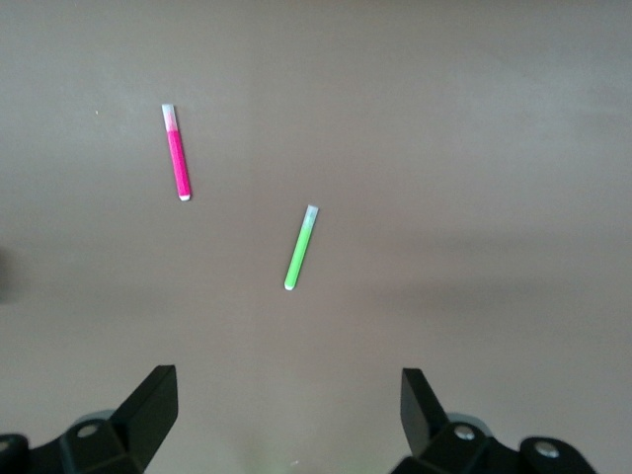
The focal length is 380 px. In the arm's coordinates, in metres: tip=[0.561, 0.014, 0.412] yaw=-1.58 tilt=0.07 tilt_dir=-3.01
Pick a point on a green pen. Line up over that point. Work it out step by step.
Green pen: at (310, 214)
Going straight down, the gripper lands at: (305, 227)
Gap right in the image ≈ 0.008 m
Gap up in the image ≈ 0.020 m
Image right, in the arm's axes = (cos(yaw), sin(yaw)) = (cos(-1.58), sin(-1.58)) = (-0.009, -1.000)
Image up, in the arm's axes = (-sin(yaw), cos(yaw)) = (1.000, -0.009)
Move = gap right × image right + gap up × image up = 0.008 × (-0.009, -1.000) + 0.020 × (1.000, -0.009) = (0.020, -0.008) m
Target = tip + move = (0.561, 0.014) + (0.020, -0.008) = (0.581, 0.006) m
Length of the move = √(0.020² + (-0.008)²) = 0.022 m
Already lined up (within 0.02 m)? 0.022 ≥ 0.02, so no
